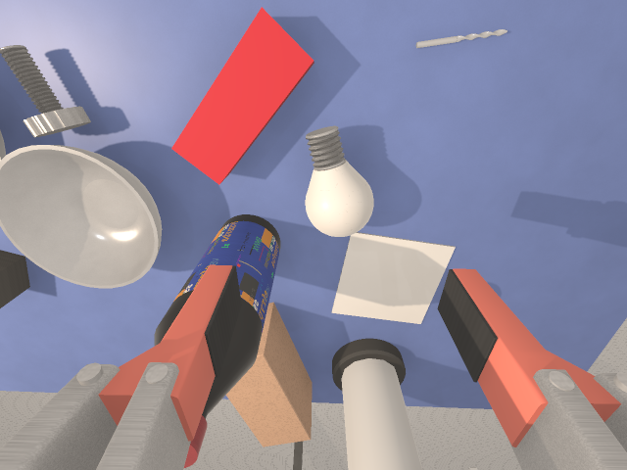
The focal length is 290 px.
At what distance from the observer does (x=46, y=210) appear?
0.845 feet

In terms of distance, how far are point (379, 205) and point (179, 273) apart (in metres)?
0.220

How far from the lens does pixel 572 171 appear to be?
10.03 inches

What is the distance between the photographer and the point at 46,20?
208 millimetres

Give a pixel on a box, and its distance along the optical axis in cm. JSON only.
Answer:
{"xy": [275, 389], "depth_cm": 28.8}

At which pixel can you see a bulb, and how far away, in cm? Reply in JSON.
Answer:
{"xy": [335, 188], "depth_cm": 21.4}

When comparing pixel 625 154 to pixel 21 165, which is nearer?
pixel 21 165

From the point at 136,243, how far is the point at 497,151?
0.338 metres

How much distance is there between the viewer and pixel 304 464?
228.9 cm

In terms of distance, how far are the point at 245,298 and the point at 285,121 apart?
5.68 inches

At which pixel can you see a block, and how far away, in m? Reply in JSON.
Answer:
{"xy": [243, 98], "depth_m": 0.202}

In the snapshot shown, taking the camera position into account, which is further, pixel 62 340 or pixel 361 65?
pixel 62 340

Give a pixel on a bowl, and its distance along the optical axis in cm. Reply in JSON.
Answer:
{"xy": [78, 215], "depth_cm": 27.4}

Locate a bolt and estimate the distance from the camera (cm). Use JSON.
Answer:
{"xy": [41, 96], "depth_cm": 20.9}

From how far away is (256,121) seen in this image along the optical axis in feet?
0.686

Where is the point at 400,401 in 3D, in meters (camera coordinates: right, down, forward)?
(0.091, 0.175, 0.305)

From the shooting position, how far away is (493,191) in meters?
0.264

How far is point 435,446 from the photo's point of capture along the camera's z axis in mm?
2139

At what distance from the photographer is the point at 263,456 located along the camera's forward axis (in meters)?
2.241

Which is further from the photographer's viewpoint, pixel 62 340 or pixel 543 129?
pixel 62 340

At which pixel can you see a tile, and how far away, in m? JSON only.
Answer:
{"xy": [390, 277], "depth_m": 0.308}

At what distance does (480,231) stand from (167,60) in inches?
12.11

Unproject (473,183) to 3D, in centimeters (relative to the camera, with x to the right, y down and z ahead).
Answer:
(14.3, -4.6, 26.1)
